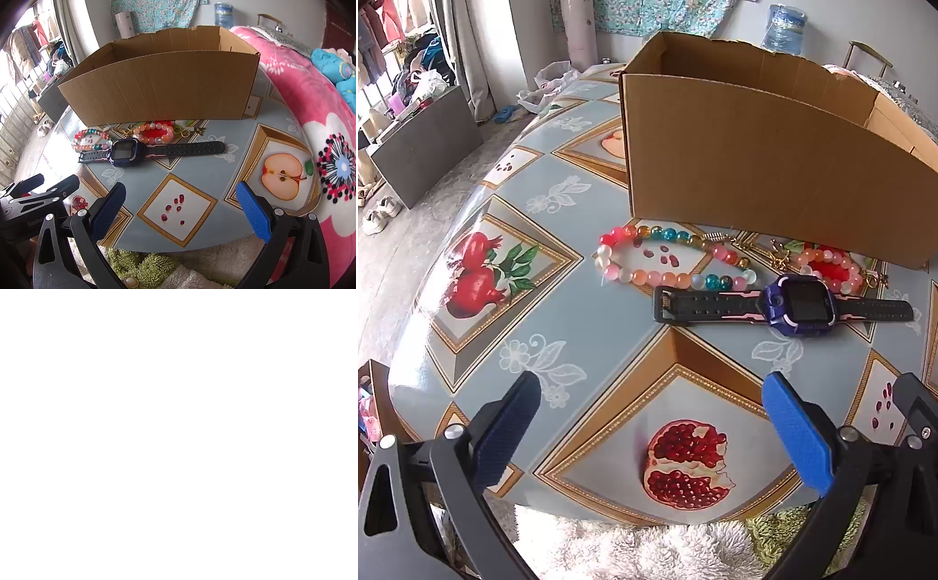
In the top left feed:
Query: How far is the watch at <127, 150> located from point <281, 160> (centimetres)?
Result: 17.5cm.
Query: Length of the straight line joining the open cardboard box at <164, 88> and point <133, 194> (centimetres)?
Result: 10.6cm.
Query: Find the distance between the open cardboard box at <164, 88> and the camera. (Unit: centimetres)
Result: 12.3cm.
